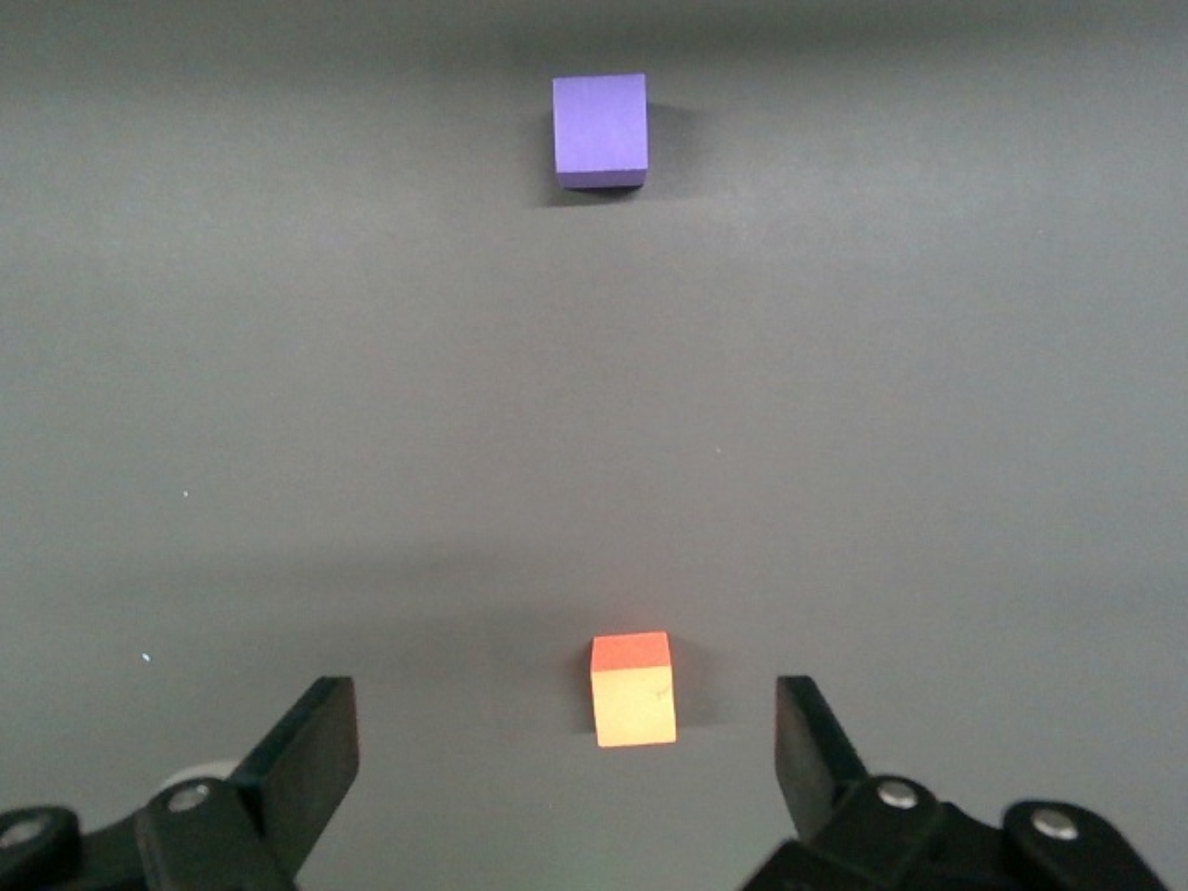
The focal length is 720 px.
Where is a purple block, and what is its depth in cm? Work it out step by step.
Location: (600, 112)
Edges: (556, 133), (647, 130)
Apparent span = √((647 - 556)² + (133 - 130)²) = 91 px
Real span ≈ 6.0 cm
Depth = focal length · real span / apparent span = 720 · 6.0 / 91 = 47.5 cm
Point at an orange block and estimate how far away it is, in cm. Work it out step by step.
Location: (628, 663)
Edges: (628, 636), (637, 745)
Apparent span = √((637 - 628)² + (745 - 636)²) = 109 px
Real span ≈ 8.3 cm
Depth = focal length · real span / apparent span = 720 · 8.3 / 109 = 54.8 cm
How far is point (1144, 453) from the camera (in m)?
0.557
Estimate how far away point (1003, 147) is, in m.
0.522
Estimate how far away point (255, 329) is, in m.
0.557
